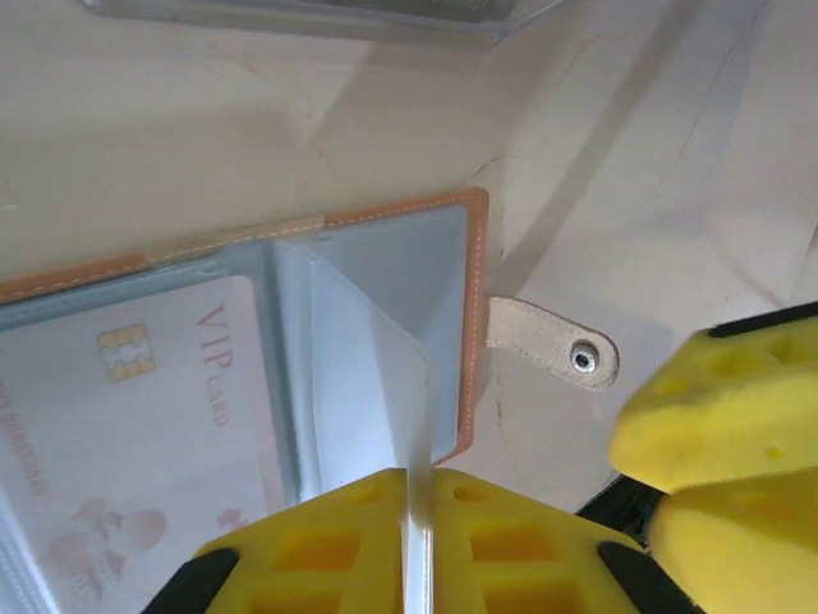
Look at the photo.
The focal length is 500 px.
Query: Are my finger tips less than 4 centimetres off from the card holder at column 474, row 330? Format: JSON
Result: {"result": false}
